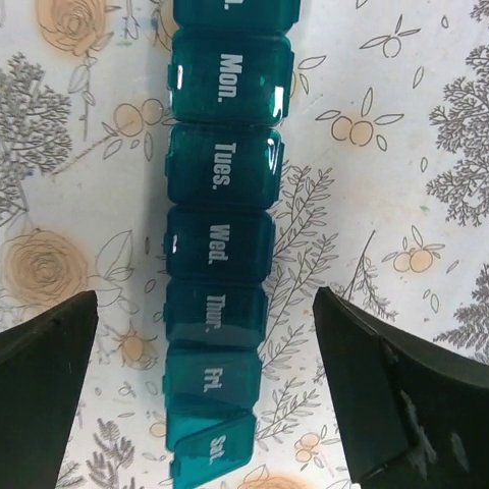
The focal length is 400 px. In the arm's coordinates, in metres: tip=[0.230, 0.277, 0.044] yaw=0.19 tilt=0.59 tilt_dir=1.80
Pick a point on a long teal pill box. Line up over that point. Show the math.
Long teal pill box: at (219, 165)
Where the gripper would land: (206, 295)
Offset right in the image ≈ 0.005 m
Offset up in the image ≈ 0.049 m
Image right, in the arm's axes = (cos(yaw), sin(yaw)) = (cos(0.19), sin(0.19)) = (0.982, 0.189)
Image up, in the arm's axes = (-sin(yaw), cos(yaw)) = (-0.189, 0.982)
Move = offset right × image right + offset up × image up = 0.005 × (0.982, 0.189) + 0.049 × (-0.189, 0.982) = (-0.004, 0.049) m
Target = tip + move = (0.230, 0.277) + (-0.004, 0.049) = (0.226, 0.326) m
Length of the move = √((-0.004)² + 0.049²) = 0.049 m
Already lined up (within 0.02 m)? 0.049 ≥ 0.02, so no
